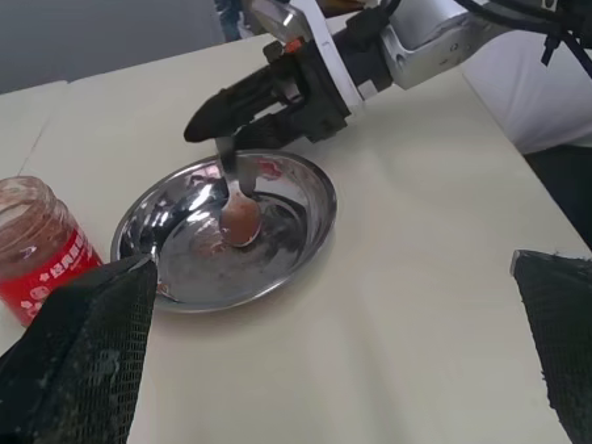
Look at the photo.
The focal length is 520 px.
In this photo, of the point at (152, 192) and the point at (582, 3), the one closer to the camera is the point at (582, 3).
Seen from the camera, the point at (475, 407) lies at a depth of 225mm.
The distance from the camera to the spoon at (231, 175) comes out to 349mm.
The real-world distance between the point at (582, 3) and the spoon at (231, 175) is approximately 224mm.
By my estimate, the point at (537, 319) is 94mm from the camera.
